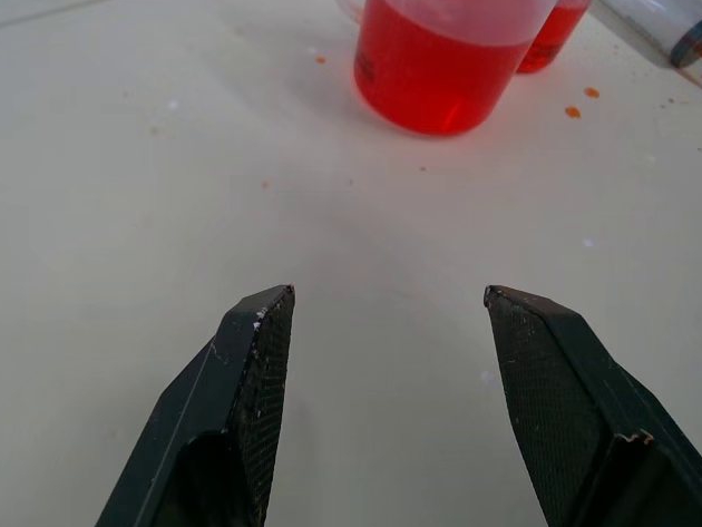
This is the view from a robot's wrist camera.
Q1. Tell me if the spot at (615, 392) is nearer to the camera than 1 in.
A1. Nope

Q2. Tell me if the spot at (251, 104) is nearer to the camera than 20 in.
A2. Yep

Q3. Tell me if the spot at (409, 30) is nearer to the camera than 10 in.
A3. Yep

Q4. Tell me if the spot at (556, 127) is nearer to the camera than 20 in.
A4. Yep

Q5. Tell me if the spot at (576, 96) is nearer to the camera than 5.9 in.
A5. Nope

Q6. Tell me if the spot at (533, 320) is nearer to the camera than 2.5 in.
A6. Nope

